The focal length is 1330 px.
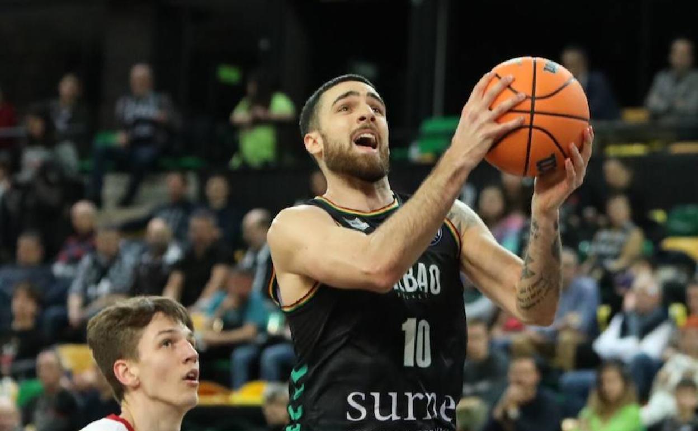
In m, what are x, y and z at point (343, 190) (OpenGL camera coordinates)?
(-0.02, 0.09, -5.03)

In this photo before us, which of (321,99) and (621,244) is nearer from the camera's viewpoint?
(321,99)

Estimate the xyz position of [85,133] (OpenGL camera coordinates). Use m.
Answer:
(-3.65, 1.13, -18.45)

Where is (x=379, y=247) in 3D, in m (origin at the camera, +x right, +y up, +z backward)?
(0.10, -0.11, -4.48)

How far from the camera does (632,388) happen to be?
9.58m

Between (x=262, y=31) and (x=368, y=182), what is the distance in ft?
53.2

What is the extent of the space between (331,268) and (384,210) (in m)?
0.52

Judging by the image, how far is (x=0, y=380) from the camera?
13.6 meters

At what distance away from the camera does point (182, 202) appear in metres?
16.0

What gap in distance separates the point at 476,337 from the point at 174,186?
21.8 feet

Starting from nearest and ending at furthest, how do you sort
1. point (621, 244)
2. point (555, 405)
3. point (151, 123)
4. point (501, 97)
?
point (501, 97)
point (555, 405)
point (621, 244)
point (151, 123)

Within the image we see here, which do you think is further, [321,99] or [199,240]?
[199,240]

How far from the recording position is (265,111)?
16.2m

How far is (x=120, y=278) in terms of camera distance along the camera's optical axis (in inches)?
572

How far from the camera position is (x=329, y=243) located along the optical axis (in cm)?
465

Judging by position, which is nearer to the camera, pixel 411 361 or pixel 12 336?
pixel 411 361

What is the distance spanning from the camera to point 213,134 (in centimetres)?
1764

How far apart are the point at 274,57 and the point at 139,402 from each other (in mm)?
15543

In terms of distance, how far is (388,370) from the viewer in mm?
4684

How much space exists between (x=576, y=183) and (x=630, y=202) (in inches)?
332

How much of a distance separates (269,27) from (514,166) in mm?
16491

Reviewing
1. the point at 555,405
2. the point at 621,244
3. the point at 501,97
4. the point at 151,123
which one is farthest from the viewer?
the point at 151,123

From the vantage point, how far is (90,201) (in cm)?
1789
